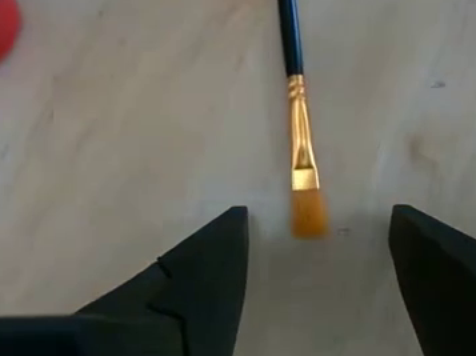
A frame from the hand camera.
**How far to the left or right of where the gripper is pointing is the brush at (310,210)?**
0.5 cm left

